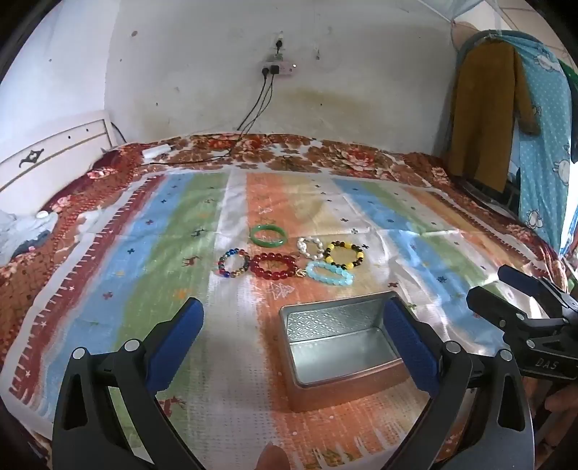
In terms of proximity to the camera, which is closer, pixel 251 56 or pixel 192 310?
pixel 192 310

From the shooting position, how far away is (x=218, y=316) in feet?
0.857

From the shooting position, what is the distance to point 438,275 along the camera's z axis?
39.3 centimetres

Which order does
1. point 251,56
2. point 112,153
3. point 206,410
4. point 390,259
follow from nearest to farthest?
1. point 206,410
2. point 390,259
3. point 112,153
4. point 251,56

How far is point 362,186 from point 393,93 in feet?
2.497

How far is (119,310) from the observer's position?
0.751 feet

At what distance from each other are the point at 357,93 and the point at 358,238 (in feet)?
3.225

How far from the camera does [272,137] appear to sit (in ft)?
3.447

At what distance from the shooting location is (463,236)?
562mm

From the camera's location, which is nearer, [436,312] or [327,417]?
[327,417]

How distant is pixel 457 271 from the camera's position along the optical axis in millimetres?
404

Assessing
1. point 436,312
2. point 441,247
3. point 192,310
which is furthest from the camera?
point 441,247

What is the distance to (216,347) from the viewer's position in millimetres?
223

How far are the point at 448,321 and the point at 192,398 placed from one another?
0.375 metres

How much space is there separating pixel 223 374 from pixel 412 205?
78.7cm

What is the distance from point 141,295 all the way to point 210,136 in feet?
3.191

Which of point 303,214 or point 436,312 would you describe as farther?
point 303,214

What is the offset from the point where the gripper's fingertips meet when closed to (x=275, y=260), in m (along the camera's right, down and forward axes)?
(-0.030, 0.004, 0.255)

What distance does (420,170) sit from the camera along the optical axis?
109.0 centimetres

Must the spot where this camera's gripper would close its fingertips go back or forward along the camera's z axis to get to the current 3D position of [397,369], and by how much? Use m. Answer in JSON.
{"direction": "forward", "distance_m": 0.033}

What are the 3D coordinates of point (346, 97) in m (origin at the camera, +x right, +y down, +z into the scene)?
(0.289, -0.767, 1.007)

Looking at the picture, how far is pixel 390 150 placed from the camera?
121.0 centimetres

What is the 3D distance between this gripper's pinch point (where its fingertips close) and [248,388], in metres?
0.139

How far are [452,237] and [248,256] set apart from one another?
583mm

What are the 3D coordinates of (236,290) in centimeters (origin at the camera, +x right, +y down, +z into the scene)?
(-8.2, 7.5, 31.0)

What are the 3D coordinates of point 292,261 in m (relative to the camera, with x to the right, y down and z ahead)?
(-0.001, 0.039, 0.388)

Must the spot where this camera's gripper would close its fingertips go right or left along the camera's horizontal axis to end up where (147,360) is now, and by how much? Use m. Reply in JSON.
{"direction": "left", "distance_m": 0.051}
